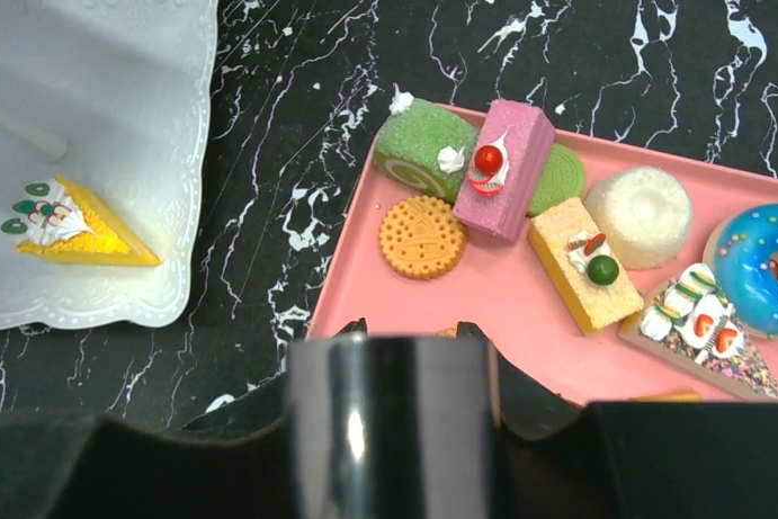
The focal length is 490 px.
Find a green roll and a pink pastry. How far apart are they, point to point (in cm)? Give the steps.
Green roll: pixel (421, 130), depth ≈ 24.6 cm
Pink pastry: pixel (515, 143), depth ≈ 24.0 cm
Offset across the image ≈ 4.7 cm
Depth offset = 24.6 - 24.0 = 0.6 cm
Straight-line distance = √(offset across the image² + depth offset²) = √(4.7² + 0.6²) = 4.7 cm
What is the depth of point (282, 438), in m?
0.070
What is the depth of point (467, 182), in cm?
24.9
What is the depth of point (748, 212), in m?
0.240
